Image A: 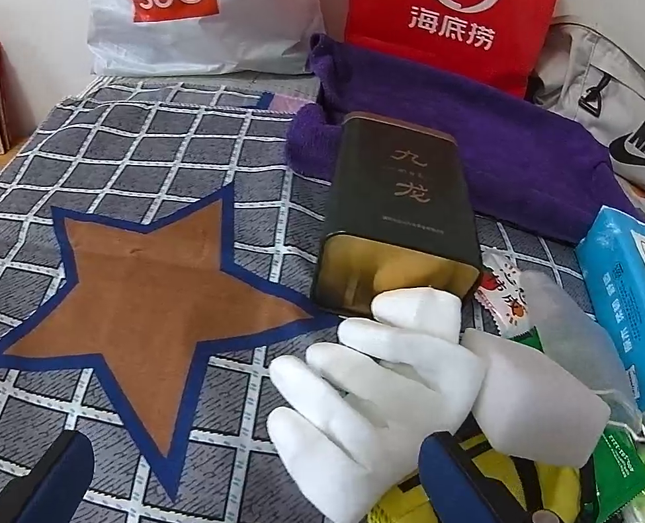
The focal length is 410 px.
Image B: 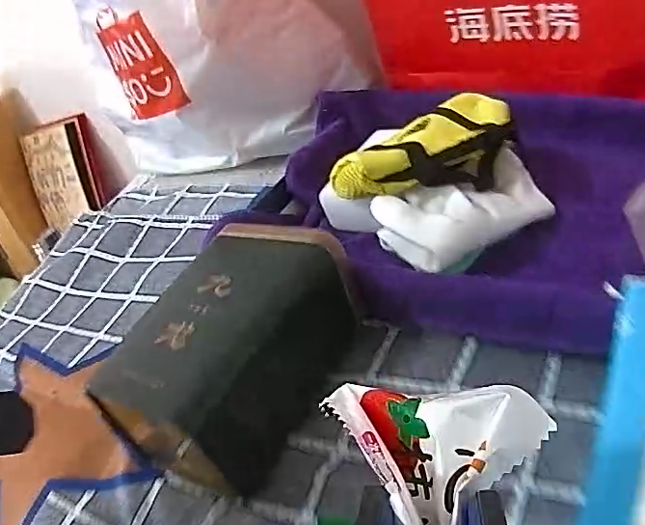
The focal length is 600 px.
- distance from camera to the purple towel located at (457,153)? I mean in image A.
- 0.245 meters
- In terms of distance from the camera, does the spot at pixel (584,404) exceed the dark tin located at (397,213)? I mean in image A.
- nope
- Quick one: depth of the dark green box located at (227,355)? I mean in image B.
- 0.241 meters
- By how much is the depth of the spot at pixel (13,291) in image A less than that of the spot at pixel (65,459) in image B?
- 0.120 meters
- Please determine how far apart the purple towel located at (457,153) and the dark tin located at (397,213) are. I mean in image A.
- 0.087 meters
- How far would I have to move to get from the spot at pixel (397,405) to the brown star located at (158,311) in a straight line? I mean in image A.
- 0.130 meters
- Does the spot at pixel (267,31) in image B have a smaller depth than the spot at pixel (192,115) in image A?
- nope
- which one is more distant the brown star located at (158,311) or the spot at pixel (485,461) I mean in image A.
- the brown star located at (158,311)
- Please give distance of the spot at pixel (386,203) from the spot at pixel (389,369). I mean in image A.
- 0.079 meters
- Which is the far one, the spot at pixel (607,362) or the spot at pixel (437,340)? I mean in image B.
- the spot at pixel (437,340)
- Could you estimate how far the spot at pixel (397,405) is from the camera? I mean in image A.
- 0.161 meters
